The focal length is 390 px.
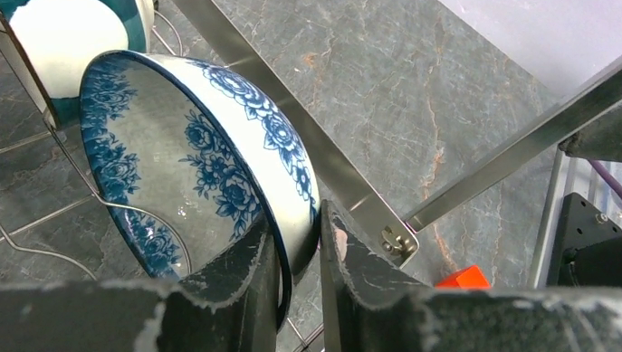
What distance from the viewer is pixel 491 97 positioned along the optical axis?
1.463 ft

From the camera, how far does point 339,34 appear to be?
392 mm

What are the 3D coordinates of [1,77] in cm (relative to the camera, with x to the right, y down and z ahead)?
(-19.5, -6.2, 23.8)

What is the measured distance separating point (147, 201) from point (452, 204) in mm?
144

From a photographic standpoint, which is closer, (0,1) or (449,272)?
(0,1)

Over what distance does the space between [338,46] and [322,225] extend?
0.299m

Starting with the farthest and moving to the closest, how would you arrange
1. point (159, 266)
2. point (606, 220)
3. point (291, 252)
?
1. point (606, 220)
2. point (159, 266)
3. point (291, 252)

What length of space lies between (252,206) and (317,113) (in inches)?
6.84

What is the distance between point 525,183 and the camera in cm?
39.5

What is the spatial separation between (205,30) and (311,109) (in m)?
0.112

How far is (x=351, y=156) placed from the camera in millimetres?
320

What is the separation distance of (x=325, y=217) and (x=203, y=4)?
0.604 ft

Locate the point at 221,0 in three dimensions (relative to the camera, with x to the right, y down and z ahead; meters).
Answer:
(-0.082, -0.160, 0.348)

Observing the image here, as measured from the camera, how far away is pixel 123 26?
0.152m

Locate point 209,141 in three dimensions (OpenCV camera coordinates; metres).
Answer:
(-0.045, -0.015, 0.172)

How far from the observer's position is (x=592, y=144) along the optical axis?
0.489 feet

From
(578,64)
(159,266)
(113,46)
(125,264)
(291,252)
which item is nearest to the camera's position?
(291,252)

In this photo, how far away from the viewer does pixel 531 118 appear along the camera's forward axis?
0.460 metres

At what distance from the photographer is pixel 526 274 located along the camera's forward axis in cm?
33.5

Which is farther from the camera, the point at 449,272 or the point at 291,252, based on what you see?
the point at 449,272

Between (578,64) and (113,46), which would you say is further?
(578,64)

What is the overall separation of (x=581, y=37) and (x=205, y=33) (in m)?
0.471

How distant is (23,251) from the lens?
200 mm
